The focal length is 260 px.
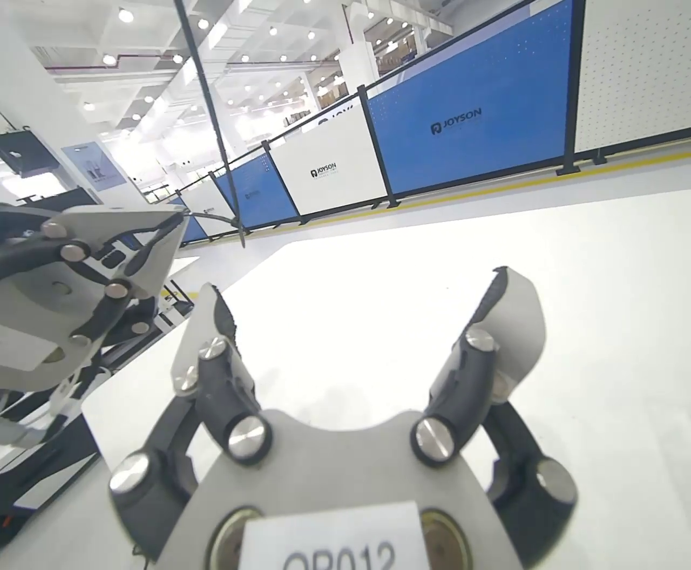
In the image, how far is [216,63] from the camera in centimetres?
566.8

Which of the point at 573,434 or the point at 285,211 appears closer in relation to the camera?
the point at 573,434

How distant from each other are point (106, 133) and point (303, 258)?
769.0cm

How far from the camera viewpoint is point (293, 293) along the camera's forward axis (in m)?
0.48

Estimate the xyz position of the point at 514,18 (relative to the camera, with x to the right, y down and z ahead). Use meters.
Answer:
(0.988, -1.540, 1.459)

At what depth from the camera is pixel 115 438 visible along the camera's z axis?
316mm

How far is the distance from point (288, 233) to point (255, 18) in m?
5.54

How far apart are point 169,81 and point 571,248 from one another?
326.68 inches

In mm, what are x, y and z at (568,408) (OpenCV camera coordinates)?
(162, 102, 181)

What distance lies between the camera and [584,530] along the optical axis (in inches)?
5.19

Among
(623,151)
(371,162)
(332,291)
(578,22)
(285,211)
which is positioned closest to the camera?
(332,291)

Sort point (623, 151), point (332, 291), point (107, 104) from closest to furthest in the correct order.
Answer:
1. point (332, 291)
2. point (623, 151)
3. point (107, 104)

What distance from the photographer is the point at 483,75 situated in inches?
65.10

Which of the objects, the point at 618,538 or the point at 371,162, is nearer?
the point at 618,538

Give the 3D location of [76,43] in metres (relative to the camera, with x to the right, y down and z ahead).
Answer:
(-5.028, -4.187, 4.258)

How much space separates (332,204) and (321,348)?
8.571 ft

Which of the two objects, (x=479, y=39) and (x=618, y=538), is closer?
(x=618, y=538)

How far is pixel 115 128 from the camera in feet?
17.79

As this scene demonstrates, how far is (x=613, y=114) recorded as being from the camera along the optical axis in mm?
1481

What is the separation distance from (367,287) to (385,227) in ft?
5.59

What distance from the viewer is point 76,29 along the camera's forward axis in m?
4.08

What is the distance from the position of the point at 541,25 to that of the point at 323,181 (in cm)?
192.7

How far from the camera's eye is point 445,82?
5.775 ft
